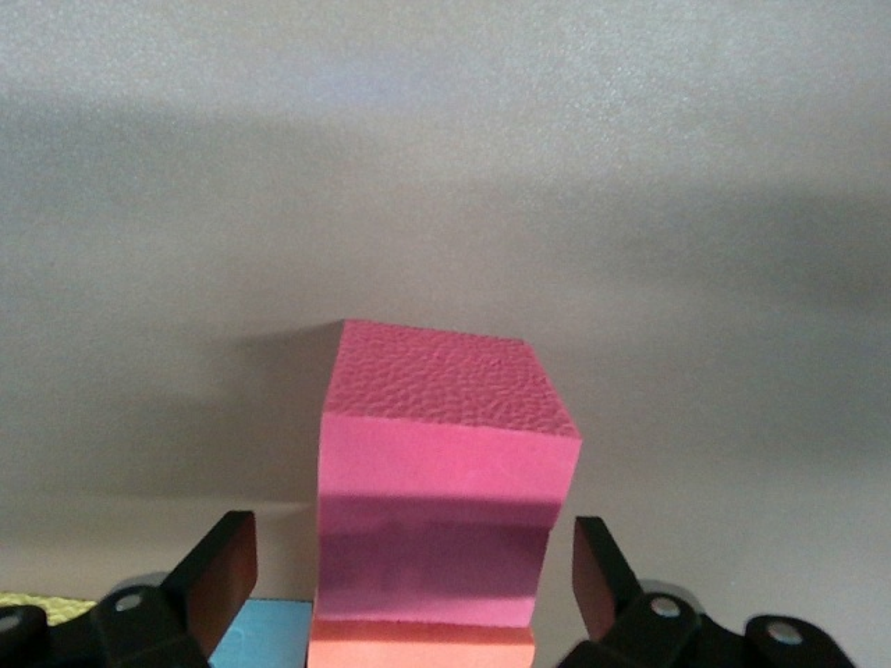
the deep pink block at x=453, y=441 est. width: 2.3 in.
